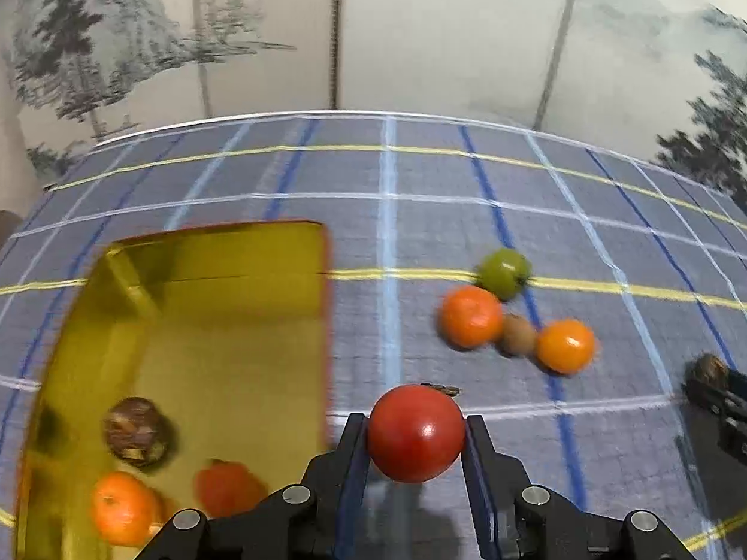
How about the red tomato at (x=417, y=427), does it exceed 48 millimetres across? No.
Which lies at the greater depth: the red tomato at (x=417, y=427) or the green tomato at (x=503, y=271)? The green tomato.
